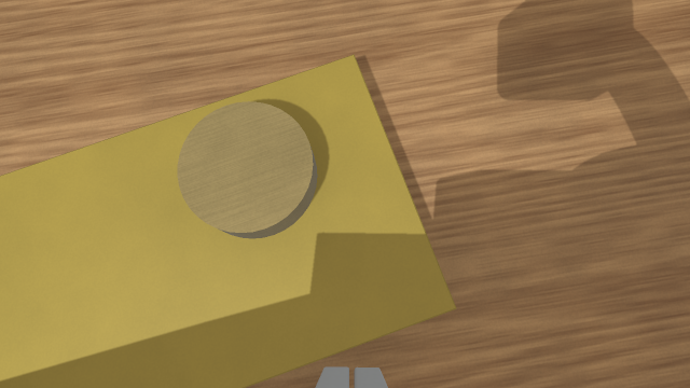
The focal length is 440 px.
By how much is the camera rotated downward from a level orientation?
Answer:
77°.
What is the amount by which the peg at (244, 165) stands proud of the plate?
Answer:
1.6 cm.
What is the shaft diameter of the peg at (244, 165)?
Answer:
4.9 cm.
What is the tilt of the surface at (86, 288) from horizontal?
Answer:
0°.
